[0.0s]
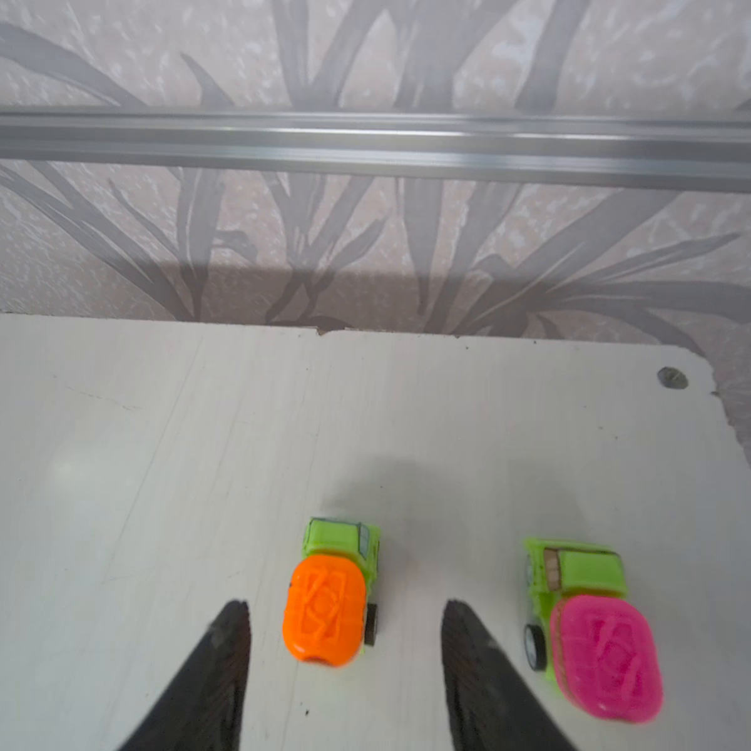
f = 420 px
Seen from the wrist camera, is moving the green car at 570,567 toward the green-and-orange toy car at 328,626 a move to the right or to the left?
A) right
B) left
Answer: B
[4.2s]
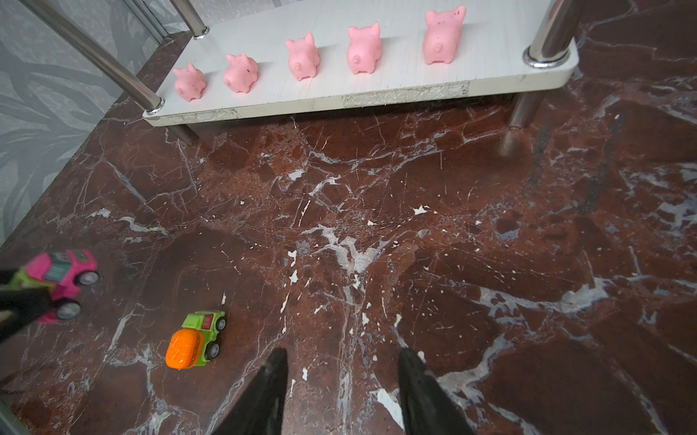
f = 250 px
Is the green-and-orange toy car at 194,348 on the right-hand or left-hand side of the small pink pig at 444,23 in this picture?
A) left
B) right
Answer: A
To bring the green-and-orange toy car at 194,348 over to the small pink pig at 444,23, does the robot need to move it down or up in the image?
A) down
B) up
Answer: B
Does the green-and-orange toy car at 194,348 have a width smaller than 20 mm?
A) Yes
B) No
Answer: B
